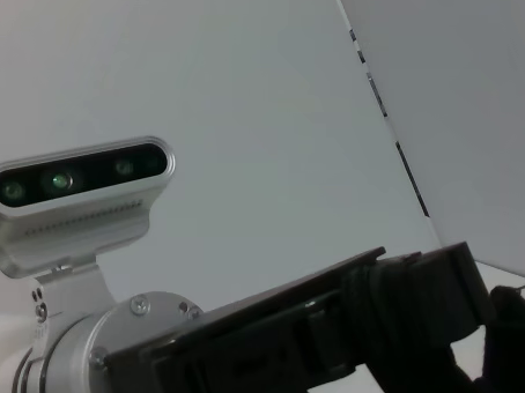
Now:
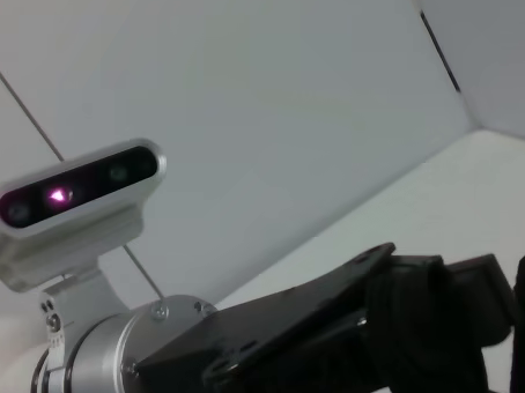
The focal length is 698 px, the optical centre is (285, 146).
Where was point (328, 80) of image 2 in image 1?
[306, 193]
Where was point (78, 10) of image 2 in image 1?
[80, 107]
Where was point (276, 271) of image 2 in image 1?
hidden
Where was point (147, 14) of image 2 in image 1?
[143, 116]
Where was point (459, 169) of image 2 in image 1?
hidden
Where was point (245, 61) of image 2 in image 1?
[230, 168]
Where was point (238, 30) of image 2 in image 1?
[226, 139]
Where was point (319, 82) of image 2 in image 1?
[297, 194]
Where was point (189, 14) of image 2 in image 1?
[182, 120]
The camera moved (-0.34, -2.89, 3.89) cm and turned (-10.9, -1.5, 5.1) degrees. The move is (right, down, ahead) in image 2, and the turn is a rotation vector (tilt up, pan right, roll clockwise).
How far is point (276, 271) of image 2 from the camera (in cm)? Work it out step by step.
In image 1: hidden, so can't triangulate
Estimated depth ≈ 74.1 cm
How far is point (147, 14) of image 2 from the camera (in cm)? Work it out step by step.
In image 1: (143, 116)
Lens distortion: small
With the camera's turn undone = (143, 116) rotated by (10.9, 1.5, -5.1) degrees = (151, -7)
Parallax in y = -7 - 14 = -21 px
Pixels from centre = -7 - 146 = -153 px
Depth = (focal length · move down - pixels from centre · move ahead) / parallax = (698 · (-2.89) - (-153) · 3.89) / (-21) = (-2017.22 - (-595.17)) / (-21) = -1422.05 / (-21) = 67.7 cm
